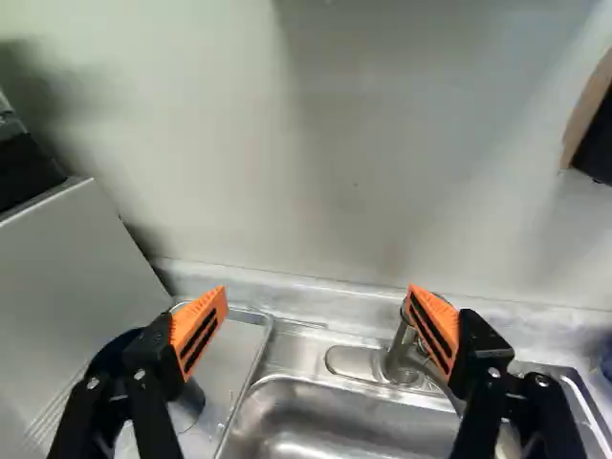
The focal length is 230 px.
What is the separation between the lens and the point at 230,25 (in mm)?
248

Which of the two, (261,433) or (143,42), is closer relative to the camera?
(143,42)

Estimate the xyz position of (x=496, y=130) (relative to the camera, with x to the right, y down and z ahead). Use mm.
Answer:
(209, -124, 257)

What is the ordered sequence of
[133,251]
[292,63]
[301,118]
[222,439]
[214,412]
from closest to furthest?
[292,63]
[301,118]
[222,439]
[214,412]
[133,251]

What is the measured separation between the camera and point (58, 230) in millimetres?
293

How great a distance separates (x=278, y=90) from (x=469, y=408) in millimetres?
330

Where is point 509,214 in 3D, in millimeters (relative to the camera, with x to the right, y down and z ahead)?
(270, -34, 311)

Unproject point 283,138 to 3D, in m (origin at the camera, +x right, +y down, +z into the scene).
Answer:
(-0.042, -0.138, 0.311)

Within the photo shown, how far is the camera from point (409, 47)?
0.753 feet

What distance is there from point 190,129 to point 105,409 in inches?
13.42

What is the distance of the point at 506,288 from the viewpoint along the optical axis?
0.39 m

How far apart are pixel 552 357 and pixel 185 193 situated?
72.6 cm

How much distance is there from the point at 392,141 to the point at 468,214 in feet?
0.51

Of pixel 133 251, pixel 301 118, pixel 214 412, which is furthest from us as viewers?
pixel 133 251

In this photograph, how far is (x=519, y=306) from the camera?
39.1 cm

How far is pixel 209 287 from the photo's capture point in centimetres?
50.9

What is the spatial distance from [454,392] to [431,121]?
271 millimetres

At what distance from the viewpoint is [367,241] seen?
1.265 ft

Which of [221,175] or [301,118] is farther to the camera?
[221,175]

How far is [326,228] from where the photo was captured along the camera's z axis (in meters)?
0.39

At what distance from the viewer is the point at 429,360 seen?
0.894 feet

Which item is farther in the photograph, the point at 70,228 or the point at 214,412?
the point at 214,412

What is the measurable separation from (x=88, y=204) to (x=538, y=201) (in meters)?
0.62
